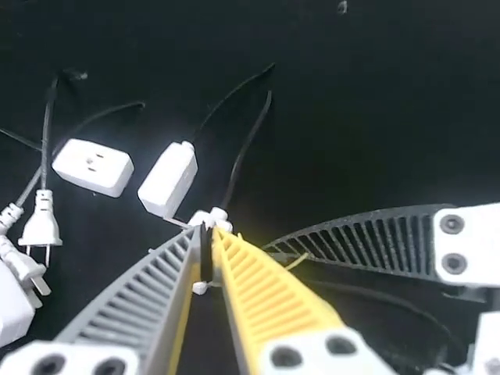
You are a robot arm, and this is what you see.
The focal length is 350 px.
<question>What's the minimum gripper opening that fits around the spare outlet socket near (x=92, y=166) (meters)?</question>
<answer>0.03 meters</answer>
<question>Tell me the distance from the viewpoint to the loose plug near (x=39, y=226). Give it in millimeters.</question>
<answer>235 millimeters</answer>
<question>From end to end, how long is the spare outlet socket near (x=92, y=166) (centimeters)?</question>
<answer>5 centimeters</answer>
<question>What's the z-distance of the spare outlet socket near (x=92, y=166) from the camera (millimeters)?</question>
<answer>253 millimeters</answer>
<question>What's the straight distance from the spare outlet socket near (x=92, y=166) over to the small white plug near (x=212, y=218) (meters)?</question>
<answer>0.09 meters</answer>
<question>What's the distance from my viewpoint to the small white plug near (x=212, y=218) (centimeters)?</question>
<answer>24 centimeters</answer>
